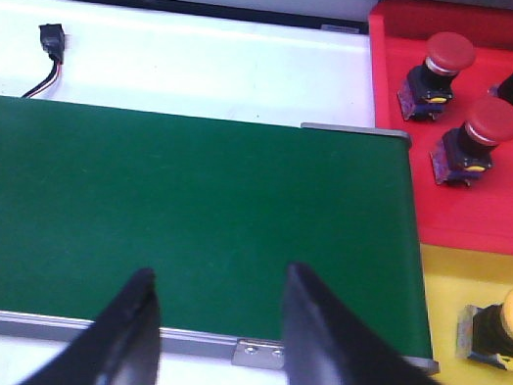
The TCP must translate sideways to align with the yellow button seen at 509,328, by 0.162 meters to the right.
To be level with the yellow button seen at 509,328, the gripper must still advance 0.132 meters.
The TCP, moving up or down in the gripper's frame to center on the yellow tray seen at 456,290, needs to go 0.136 meters down.
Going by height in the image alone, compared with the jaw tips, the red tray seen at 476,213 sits higher.
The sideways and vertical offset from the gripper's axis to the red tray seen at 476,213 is 0.201 meters to the right and 0.096 meters down.
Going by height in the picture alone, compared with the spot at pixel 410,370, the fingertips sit higher.
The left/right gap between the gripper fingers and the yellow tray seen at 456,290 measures 0.171 meters to the right.
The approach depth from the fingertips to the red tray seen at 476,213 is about 0.255 meters.
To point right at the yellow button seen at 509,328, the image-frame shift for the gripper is down.
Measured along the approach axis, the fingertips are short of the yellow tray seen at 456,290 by 0.207 meters.
